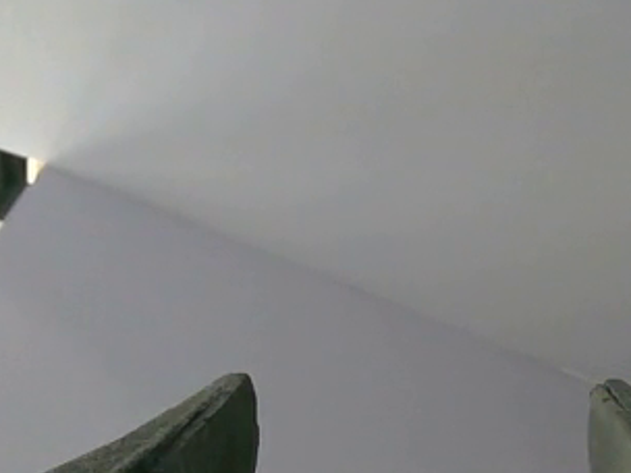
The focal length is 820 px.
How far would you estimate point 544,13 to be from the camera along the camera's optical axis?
2.145ft

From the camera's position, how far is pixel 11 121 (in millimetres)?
1015

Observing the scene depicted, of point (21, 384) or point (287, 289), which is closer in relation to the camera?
point (21, 384)

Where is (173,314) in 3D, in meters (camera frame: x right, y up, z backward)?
(-0.162, -0.092, -0.987)

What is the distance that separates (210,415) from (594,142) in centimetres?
67.6

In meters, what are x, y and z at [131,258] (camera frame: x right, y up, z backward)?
(-0.213, -0.028, -1.016)

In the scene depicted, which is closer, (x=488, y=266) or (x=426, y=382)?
(x=488, y=266)

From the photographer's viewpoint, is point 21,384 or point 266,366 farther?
point 266,366

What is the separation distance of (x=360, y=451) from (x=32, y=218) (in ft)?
1.541

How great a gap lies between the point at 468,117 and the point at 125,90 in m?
0.367

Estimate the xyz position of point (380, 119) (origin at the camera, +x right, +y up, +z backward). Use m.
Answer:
(0.066, 0.114, -0.810)

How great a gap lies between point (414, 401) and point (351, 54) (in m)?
0.438

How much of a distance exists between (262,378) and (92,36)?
0.406m

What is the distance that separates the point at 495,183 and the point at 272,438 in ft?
1.249

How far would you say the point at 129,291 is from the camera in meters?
0.994

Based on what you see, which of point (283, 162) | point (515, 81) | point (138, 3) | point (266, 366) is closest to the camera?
point (515, 81)

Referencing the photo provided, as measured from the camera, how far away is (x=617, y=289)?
88.4 centimetres

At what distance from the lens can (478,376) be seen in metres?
1.021

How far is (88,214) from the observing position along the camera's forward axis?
1035 millimetres

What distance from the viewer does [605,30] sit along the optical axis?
2.110 feet

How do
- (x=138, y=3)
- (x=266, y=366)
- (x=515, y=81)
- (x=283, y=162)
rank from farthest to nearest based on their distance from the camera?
1. (x=266, y=366)
2. (x=283, y=162)
3. (x=138, y=3)
4. (x=515, y=81)

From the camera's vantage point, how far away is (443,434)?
97.0cm

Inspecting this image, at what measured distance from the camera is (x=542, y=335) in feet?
3.288
